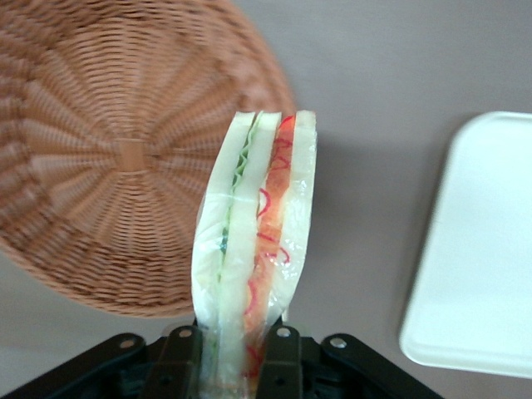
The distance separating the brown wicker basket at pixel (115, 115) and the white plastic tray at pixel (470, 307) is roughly 15.5 in.
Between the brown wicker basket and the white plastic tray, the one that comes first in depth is the brown wicker basket.
